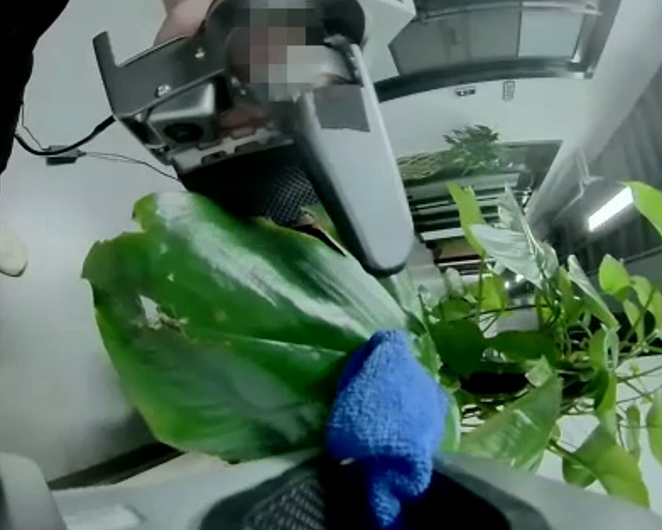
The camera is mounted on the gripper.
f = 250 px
The spot at (409, 429) — depth? Answer in cm. Round it.
6 centimeters.
Which one is more in the foreground, the blue cloth at (384, 417) or the spot at (411, 129)?
The blue cloth at (384, 417).
Distance of the spot at (507, 255) from the lens? Answer in cm. Round it.
22 centimeters.
Compute the depth of the spot at (421, 485) in camera coordinates. Answer in cm. Round it.
6 centimeters.
From this vantage point, how far off is the spot at (455, 162)? Answer in cm. Round it.
265 centimeters.
I want to know how far the spot at (507, 255) is from the spot at (455, 162). Answer in cm. Round it.
294 centimeters.
Can you see whether the spot at (399, 130) or the spot at (222, 483) is farther from the camera?
The spot at (399, 130).
